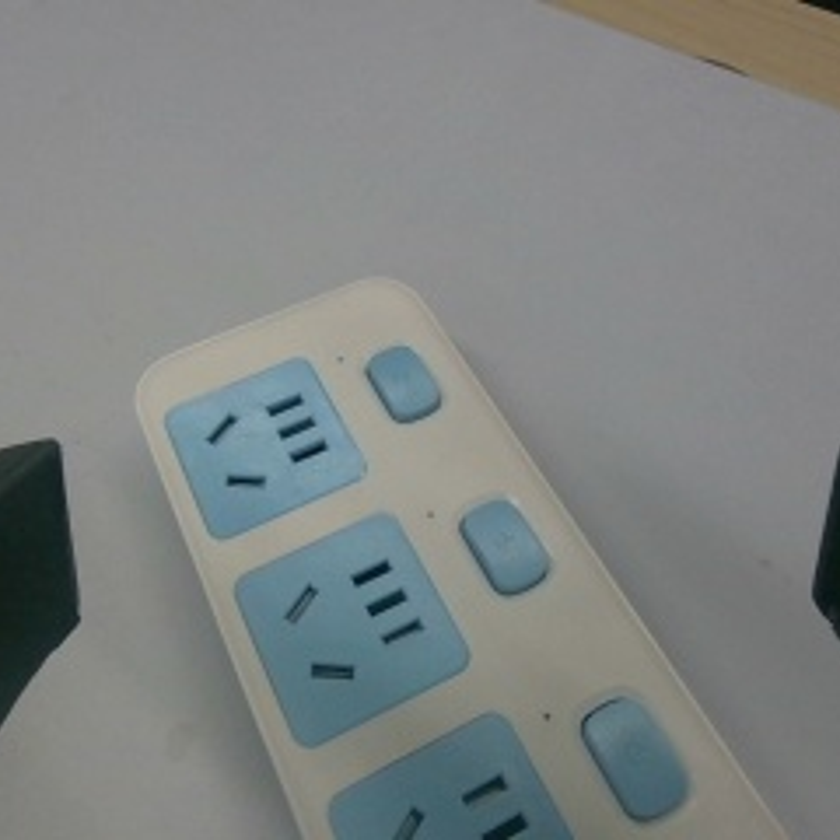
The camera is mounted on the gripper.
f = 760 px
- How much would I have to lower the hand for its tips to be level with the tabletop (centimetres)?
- The drop is 6.7 cm.
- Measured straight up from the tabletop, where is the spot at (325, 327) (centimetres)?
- Its height is 2.9 cm.
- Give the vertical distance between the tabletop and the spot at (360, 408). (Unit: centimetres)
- It's 2.9 cm up.
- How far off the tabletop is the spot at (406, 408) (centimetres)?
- It's 3.0 cm up.
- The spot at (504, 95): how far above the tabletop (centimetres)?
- It's 0.0 cm up.
